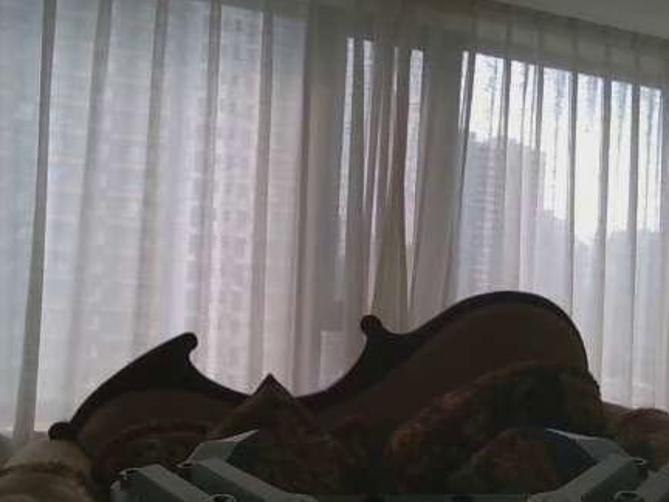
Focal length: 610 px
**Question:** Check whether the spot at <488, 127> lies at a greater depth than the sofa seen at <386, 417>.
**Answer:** yes

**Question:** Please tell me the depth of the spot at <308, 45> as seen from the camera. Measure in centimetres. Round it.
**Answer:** Its depth is about 252 centimetres.

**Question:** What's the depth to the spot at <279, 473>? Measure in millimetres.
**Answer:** Around 1389 millimetres.

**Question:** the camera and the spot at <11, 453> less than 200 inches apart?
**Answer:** yes

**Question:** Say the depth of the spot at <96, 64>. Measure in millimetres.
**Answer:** Estimated at 2326 millimetres.

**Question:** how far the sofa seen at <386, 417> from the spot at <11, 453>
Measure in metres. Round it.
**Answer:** Best guess: 1.37 metres.

